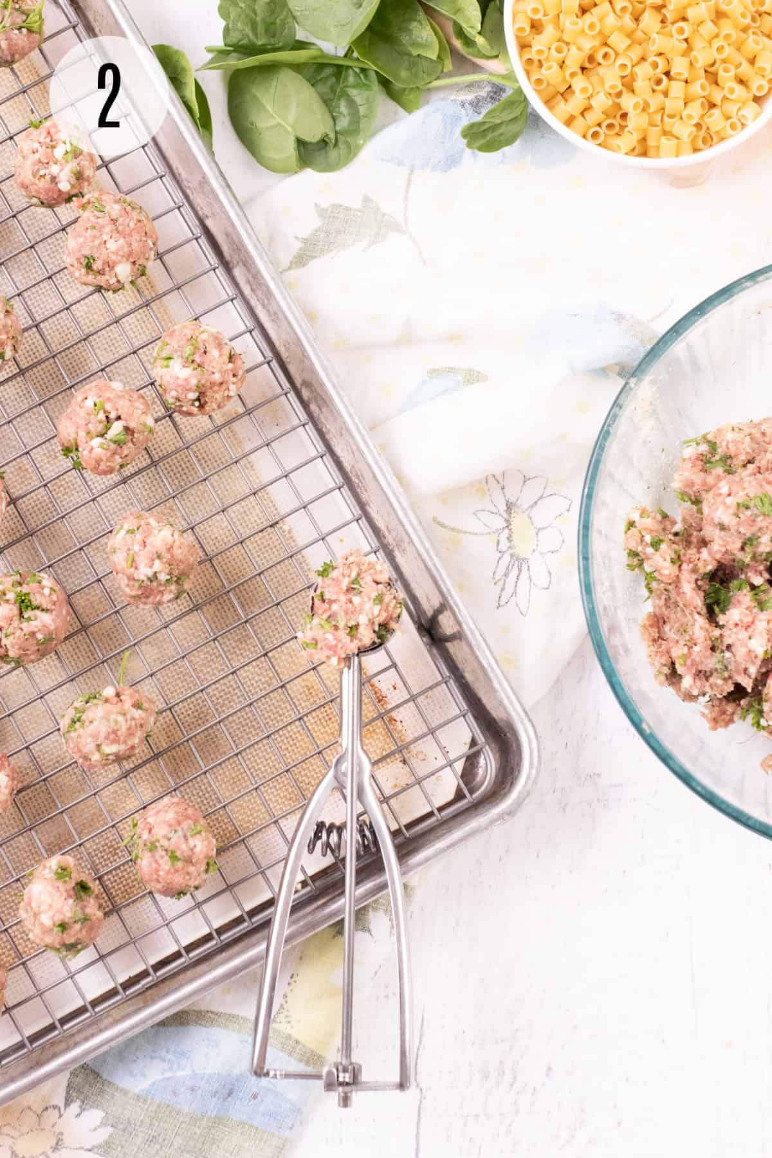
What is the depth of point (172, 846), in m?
0.964
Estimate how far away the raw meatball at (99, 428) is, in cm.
97.1
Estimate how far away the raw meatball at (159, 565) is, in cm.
96.8
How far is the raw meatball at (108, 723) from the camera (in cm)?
96.6
